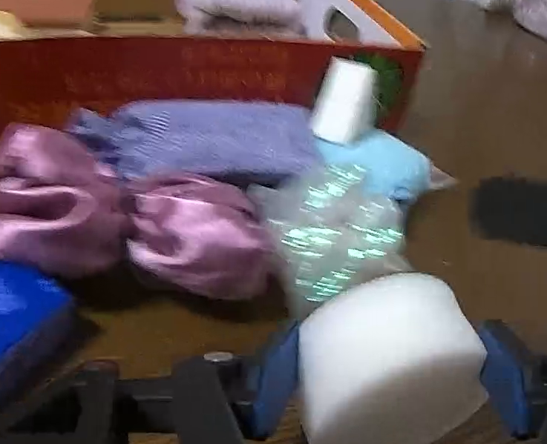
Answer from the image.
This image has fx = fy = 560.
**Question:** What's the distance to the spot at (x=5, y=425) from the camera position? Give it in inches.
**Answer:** approx. 3.1 in

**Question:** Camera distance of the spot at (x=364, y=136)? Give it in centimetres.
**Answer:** approx. 28.3 cm

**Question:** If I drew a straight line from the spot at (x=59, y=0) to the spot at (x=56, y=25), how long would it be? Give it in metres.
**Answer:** approx. 0.042 m

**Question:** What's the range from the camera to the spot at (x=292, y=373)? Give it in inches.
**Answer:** approx. 5.3 in

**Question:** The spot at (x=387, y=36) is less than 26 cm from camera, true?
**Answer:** no

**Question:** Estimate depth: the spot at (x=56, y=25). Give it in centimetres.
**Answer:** approx. 36.8 cm

